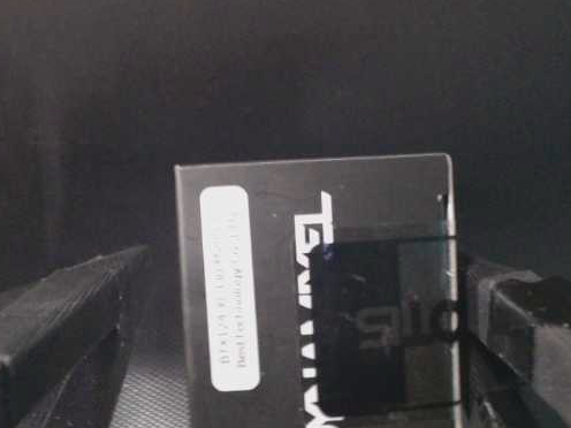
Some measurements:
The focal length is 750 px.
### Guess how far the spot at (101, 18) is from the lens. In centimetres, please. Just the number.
18.3

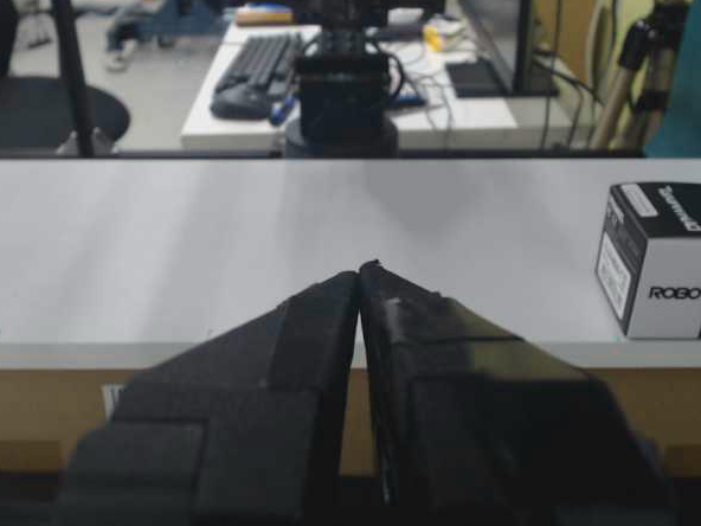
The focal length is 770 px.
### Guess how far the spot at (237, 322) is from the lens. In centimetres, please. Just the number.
38.0

